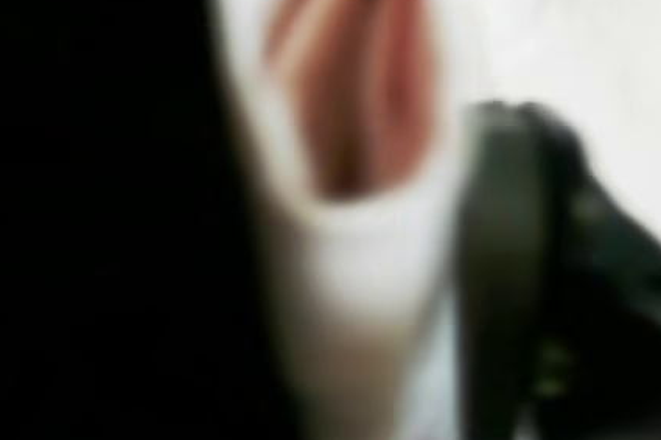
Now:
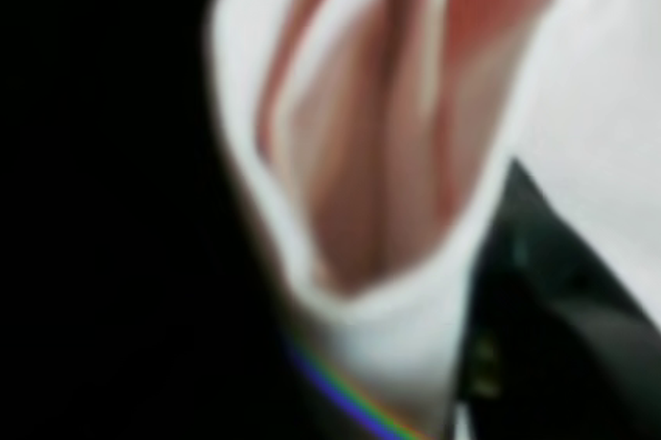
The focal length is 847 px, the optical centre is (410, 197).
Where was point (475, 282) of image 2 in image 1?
moved
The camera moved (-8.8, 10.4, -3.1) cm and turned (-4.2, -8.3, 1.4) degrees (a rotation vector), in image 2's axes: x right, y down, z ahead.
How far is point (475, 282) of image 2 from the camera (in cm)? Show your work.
In image 1: it moved, so can't triangulate
Depth ≈ 9.5 cm
